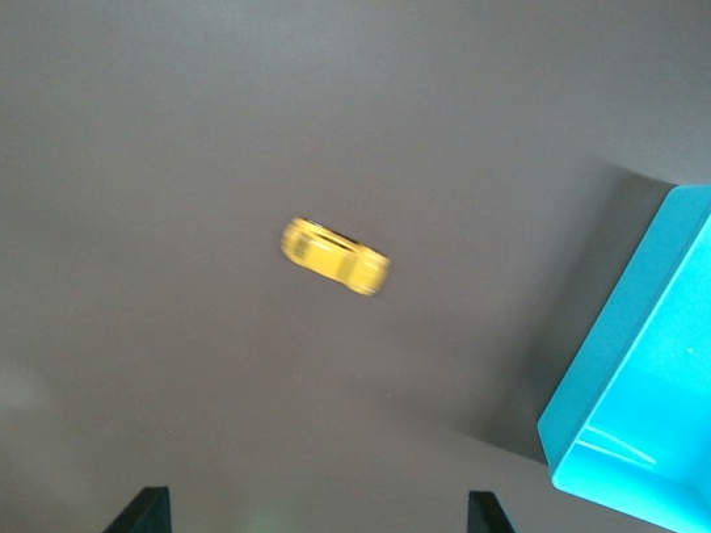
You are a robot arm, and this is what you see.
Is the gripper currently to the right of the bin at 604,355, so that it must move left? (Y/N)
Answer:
N
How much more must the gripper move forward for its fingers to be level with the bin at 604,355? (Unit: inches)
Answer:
The bin at 604,355 lies ahead of the gripper tips, along the gripper axis, by 13in.
